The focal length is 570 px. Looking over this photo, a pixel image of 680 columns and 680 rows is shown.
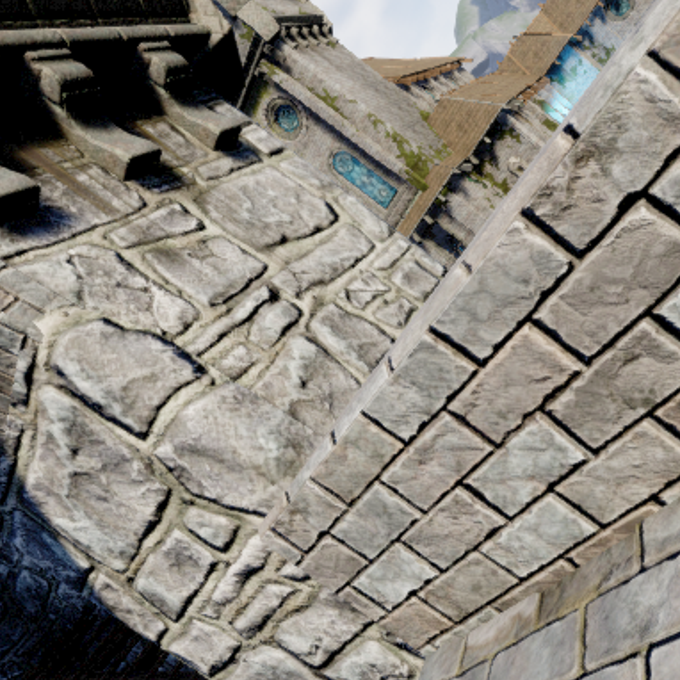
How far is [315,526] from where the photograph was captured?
253 cm

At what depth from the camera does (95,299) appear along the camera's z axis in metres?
3.33

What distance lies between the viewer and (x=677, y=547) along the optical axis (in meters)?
1.55

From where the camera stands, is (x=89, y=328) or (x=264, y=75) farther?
(x=264, y=75)

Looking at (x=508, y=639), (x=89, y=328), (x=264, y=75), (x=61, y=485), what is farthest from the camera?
(x=264, y=75)

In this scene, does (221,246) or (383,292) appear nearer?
(221,246)

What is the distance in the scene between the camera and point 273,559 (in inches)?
123

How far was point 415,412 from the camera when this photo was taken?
6.50 ft

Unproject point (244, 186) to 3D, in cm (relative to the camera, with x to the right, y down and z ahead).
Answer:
(-72, -122, 476)

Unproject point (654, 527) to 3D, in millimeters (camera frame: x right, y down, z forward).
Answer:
(1033, 617, 1713)

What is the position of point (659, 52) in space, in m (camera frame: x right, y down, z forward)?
(0.71, -0.64, 1.20)

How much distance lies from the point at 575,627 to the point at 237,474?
5.64 feet

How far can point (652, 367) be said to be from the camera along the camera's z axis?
153 centimetres

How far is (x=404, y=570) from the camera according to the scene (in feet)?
7.97

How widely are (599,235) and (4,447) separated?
3.52 meters

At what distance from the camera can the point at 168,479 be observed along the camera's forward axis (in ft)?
10.3

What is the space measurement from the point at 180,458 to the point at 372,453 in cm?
124

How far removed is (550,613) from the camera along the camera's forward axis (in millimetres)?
1990

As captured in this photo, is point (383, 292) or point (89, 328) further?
point (383, 292)

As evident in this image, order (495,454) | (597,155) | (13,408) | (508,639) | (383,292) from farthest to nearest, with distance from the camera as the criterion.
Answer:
(383,292), (13,408), (508,639), (495,454), (597,155)

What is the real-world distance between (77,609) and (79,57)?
7.39 metres

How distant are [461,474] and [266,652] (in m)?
2.40

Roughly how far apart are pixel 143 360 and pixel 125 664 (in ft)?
26.2
